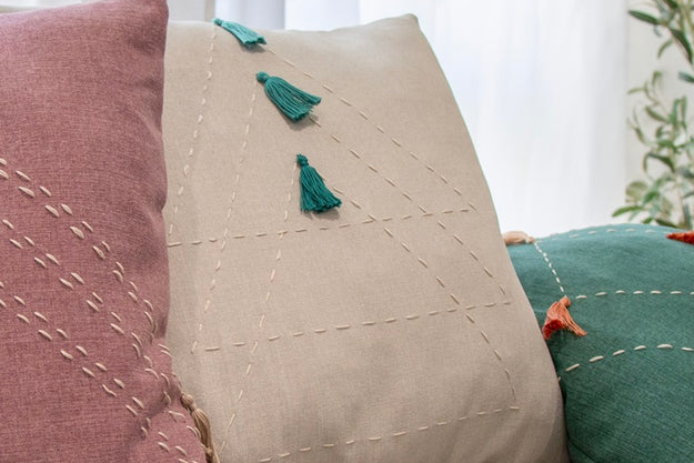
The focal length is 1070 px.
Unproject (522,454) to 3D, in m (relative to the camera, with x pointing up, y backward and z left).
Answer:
(-0.22, -1.06, -0.17)

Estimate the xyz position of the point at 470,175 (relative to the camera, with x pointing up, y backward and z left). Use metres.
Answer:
(0.06, -1.13, -0.13)

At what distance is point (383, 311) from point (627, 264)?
0.34m

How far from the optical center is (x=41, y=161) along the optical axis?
74 centimetres

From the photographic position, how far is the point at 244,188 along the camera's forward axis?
3.21 ft

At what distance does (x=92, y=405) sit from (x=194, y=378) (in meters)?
0.18

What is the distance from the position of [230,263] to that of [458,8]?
4.89ft

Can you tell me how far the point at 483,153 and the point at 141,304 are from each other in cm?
173

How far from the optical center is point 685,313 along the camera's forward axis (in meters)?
1.10

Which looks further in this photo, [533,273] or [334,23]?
[334,23]

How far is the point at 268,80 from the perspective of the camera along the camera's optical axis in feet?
3.45

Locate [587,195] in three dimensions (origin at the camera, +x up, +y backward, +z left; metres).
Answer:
(0.09, -2.64, -0.58)

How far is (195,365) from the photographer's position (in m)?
0.87

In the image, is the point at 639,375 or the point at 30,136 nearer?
the point at 30,136

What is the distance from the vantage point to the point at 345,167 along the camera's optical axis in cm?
105

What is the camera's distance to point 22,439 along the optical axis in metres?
0.66

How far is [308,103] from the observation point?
1049 mm

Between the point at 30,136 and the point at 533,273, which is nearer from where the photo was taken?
the point at 30,136

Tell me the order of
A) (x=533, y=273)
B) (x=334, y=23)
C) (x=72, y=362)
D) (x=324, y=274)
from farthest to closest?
(x=334, y=23) > (x=533, y=273) > (x=324, y=274) > (x=72, y=362)

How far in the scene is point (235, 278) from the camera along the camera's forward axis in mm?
929

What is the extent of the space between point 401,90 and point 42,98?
0.48m

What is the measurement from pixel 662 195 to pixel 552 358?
1713 millimetres

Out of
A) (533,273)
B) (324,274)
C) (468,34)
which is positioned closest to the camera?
(324,274)
